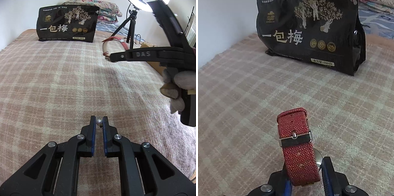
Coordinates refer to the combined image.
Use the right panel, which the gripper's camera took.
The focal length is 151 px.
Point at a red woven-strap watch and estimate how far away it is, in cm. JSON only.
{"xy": [298, 148], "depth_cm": 8.6}
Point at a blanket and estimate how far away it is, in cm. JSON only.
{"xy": [219, 109], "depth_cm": 23.0}
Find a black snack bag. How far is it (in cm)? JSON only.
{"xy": [309, 31], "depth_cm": 23.6}
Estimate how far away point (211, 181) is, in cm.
14.9
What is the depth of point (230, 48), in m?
0.425
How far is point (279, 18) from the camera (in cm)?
25.3
